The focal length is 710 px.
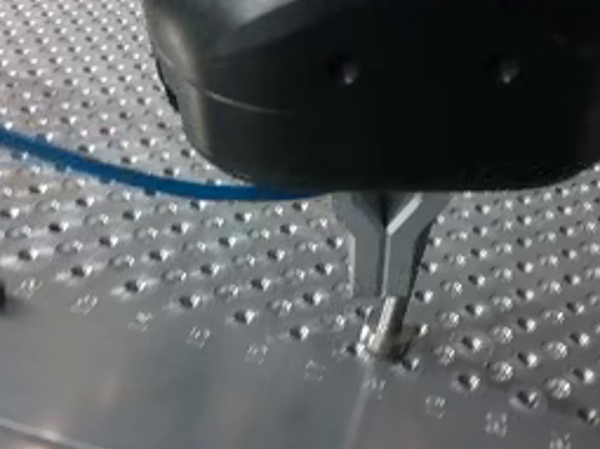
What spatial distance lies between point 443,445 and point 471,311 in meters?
0.072

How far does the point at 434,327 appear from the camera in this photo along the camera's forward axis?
0.852ft

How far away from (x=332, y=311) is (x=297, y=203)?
2.82 inches

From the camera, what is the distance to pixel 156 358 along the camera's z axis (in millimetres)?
227

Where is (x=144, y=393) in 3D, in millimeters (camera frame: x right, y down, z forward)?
(-46, 51, 214)

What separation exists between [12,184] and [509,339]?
20.6 cm

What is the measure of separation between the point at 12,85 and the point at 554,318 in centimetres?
28.4

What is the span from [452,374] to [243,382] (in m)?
0.072

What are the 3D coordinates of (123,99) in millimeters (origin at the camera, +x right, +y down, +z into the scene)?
(-91, -64, 376)

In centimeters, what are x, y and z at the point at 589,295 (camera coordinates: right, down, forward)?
(12.0, 2.9, 29.3)

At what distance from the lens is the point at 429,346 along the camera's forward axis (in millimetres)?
251

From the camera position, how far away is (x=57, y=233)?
0.892 feet

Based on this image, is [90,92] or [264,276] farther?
[90,92]

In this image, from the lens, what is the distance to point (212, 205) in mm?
304

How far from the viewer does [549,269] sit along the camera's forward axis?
0.303 metres

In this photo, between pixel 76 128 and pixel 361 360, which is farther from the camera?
pixel 76 128

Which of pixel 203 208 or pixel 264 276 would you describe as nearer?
pixel 264 276

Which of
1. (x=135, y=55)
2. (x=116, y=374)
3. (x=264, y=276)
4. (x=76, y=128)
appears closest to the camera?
(x=116, y=374)

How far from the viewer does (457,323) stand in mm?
266

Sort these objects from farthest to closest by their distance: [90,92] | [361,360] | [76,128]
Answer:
[90,92] > [76,128] > [361,360]

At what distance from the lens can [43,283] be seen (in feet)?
0.813

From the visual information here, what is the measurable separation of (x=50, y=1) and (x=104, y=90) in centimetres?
13.5

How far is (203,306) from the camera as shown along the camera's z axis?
25.1cm
